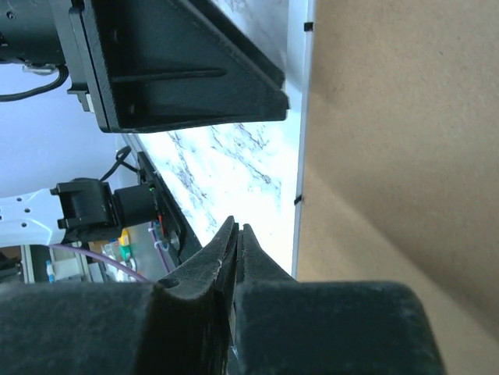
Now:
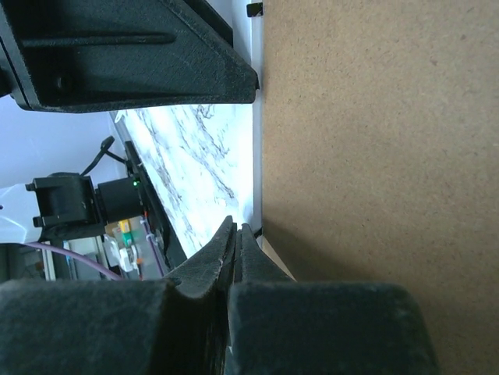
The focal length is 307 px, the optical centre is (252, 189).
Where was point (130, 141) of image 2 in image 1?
[143, 152]
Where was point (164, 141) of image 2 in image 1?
[189, 145]
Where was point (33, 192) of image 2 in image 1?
[57, 196]
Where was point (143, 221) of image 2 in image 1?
[151, 229]
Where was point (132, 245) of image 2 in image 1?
[130, 259]
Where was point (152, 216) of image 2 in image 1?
[167, 219]
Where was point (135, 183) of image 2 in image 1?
[150, 189]
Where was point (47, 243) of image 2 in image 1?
[70, 245]
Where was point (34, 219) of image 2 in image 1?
[58, 221]
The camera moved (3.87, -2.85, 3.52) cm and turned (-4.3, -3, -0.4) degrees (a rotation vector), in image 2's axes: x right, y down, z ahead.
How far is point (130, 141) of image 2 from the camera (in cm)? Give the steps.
Match in image 1: (143, 152)
Lens distortion: small
Without the rotation = (143, 152) rotated by (4.3, 3, 0.4) degrees = (160, 128)
Disparity in x = 160 − 130 = 30 px
Pixels from centre = 160 − 252 = -92 px
Depth = (focal length × move right − pixels from centre × move ahead) ÷ disparity = (307 × 3.87 − (-92) × 3.52) ÷ 30 = (1188.09 − (-323.84)) ÷ 30 = 1511.93 ÷ 30 = 50.4 cm
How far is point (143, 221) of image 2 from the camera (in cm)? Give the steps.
Match in image 1: (151, 229)
Lens distortion: small
Without the rotation = (151, 229) rotated by (4.3, 3, 0.4) degrees = (169, 205)
Disparity in x = 169 − 143 = 26 px
Pixels from centre = 169 − 252 = -83 px
Depth = (focal length × move right − pixels from centre × move ahead) ÷ disparity = (307 × 3.87 − (-83) × 3.52) ÷ 26 = (1188.09 − (-292.16)) ÷ 26 = 1480.25 ÷ 26 = 56.9 cm
